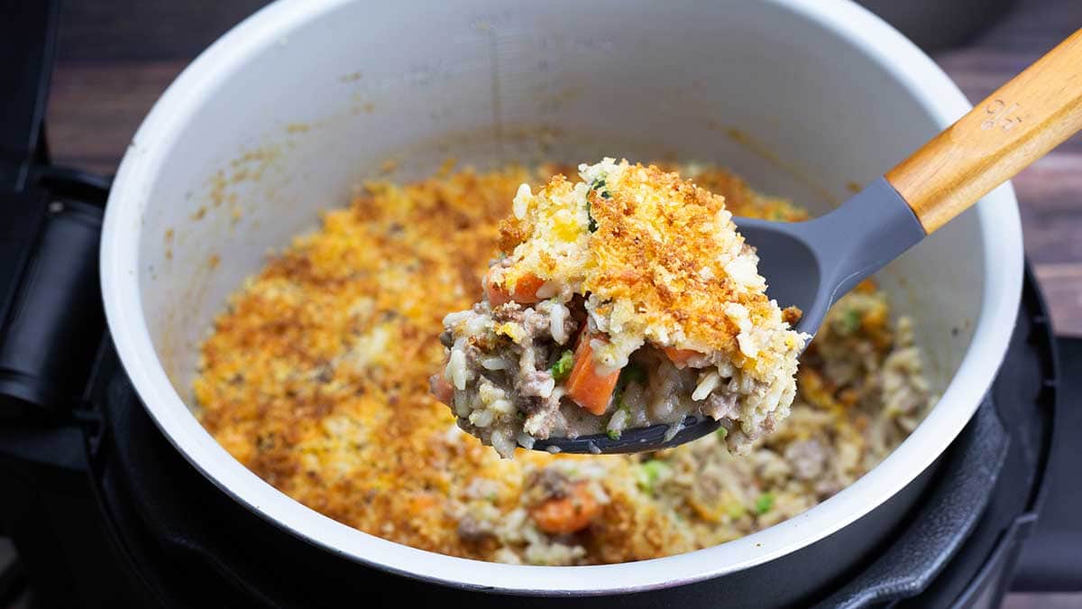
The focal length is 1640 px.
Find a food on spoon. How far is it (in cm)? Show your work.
Position in the image: (620, 318)
Edges: (442, 334), (795, 311)
Span in the image = sqrt((795 - 442)^2 + (334 - 311)^2) = 354 px
True span ≈ 8.2 cm
Depth = focal length * true span / span in the image = 1640 * 8.2 / 354 = 38.0 cm
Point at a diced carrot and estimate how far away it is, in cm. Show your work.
Position in the image: (590, 379)
Edges: (579, 334), (599, 414)
Span in the image = sqrt((599 - 579)^2 + (414 - 334)^2) = 82 px
True span ≈ 1.9 cm
Depth = focal length * true span / span in the image = 1640 * 1.9 / 82 = 38.0 cm
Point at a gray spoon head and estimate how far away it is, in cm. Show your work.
Position in the image: (793, 281)
Edges: (559, 451), (897, 194)
Span in the image = sqrt((897 - 559)^2 + (451 - 194)^2) = 425 px
True span ≈ 10.8 cm
Depth = focal length * true span / span in the image = 1640 * 10.8 / 425 = 41.7 cm
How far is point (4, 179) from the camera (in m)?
0.47
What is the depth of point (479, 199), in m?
0.56
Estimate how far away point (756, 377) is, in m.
0.37
